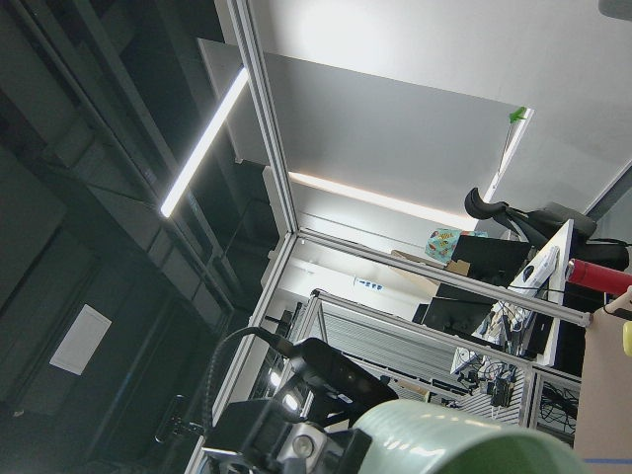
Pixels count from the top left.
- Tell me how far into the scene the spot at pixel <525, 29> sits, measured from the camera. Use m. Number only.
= 2.71
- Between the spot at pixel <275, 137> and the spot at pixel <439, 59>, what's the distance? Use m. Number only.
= 2.45
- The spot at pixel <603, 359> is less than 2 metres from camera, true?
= Yep
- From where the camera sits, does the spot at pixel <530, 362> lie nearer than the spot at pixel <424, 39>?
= Yep
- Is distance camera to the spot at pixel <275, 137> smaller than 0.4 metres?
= Nope
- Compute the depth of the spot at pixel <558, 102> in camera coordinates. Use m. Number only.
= 3.04
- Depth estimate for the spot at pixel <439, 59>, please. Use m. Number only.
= 3.11
